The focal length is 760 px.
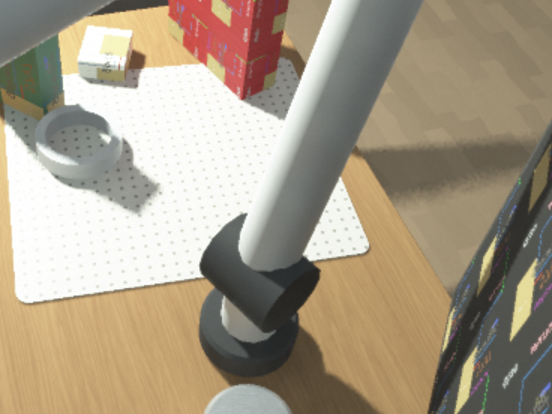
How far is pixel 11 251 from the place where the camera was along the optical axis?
0.784 metres

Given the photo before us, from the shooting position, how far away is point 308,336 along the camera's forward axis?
2.522 feet

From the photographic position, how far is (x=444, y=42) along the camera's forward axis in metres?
2.143

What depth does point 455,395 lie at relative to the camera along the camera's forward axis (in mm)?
546

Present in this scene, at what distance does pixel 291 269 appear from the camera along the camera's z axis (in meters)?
0.637

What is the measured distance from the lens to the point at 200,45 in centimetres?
99.0

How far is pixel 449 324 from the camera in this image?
67.2cm

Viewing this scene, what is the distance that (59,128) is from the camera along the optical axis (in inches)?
35.22
